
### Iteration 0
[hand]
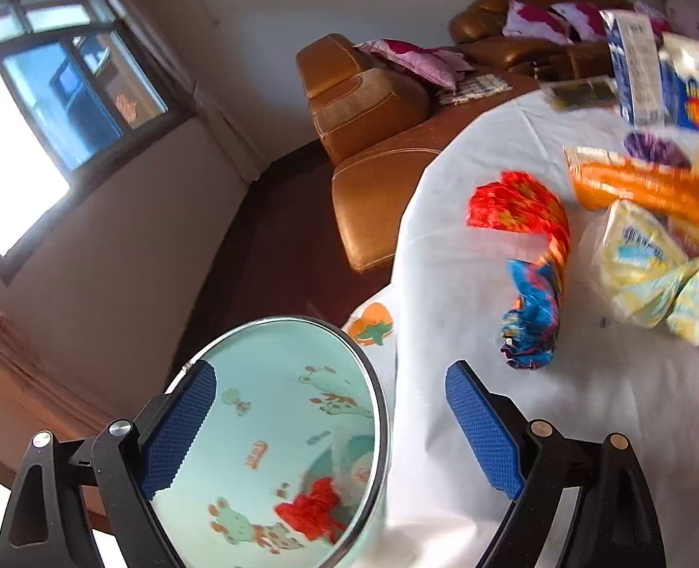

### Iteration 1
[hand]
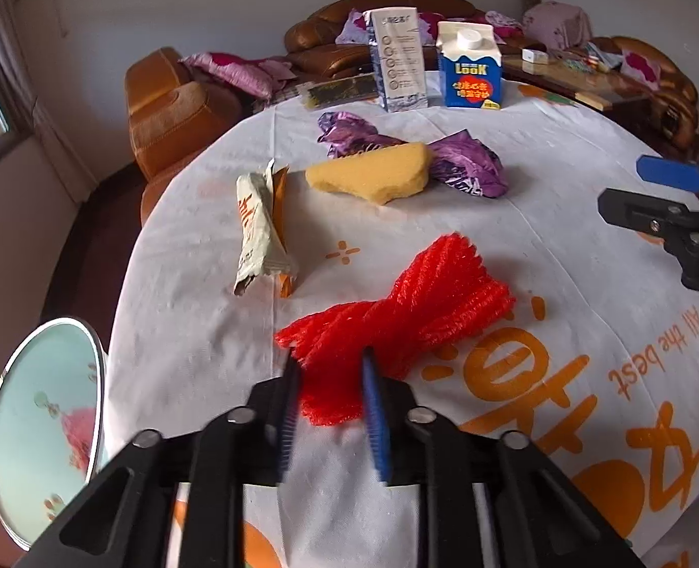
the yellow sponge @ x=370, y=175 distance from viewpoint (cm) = 18.9
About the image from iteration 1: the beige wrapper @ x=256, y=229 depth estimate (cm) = 18.0
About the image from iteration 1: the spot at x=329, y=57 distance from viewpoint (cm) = 153.7
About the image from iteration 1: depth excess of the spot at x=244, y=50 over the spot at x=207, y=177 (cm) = 161.3
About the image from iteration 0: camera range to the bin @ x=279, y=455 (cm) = 33.0
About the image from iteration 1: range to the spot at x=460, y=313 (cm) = 12.8
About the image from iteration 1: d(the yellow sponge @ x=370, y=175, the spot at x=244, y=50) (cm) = 259.7
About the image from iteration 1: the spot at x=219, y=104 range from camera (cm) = 98.2
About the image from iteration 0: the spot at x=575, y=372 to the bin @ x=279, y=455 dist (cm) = 33.0
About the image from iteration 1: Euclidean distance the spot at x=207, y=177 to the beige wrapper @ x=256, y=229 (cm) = 14.6
